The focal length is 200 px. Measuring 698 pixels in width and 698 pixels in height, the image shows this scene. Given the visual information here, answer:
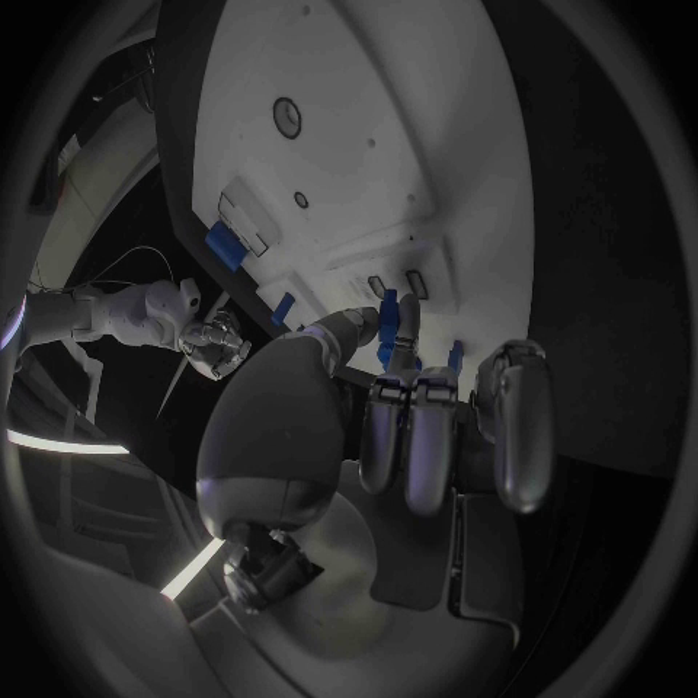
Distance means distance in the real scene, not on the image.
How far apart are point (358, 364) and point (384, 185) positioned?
11.23 inches

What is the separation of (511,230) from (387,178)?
6.9 cm

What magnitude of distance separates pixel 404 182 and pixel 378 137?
0.022 meters

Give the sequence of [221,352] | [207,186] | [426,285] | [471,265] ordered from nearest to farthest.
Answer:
[471,265] → [426,285] → [207,186] → [221,352]

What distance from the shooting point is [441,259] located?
0.106 meters

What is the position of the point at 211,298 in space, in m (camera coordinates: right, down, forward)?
(-0.886, -0.265, 1.029)

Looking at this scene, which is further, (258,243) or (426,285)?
(258,243)

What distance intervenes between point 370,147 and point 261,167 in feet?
0.313

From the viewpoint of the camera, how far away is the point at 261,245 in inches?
6.94

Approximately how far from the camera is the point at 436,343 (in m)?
0.186

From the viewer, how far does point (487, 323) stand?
0.424 feet

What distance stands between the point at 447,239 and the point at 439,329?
78mm

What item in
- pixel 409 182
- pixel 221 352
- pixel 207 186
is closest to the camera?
pixel 409 182

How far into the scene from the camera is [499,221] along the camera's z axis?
0.076 meters

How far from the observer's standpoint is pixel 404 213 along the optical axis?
0.097m

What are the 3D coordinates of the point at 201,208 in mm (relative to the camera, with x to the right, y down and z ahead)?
(-225, -170, 211)

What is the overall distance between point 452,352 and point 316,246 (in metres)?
0.141

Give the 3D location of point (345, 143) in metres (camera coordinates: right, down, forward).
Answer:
(-0.004, -0.086, 0.080)

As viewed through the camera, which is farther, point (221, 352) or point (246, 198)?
point (221, 352)

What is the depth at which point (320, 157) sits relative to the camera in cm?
9.2

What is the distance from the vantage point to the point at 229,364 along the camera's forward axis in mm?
314

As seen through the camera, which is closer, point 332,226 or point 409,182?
point 409,182

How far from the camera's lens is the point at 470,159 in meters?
0.063
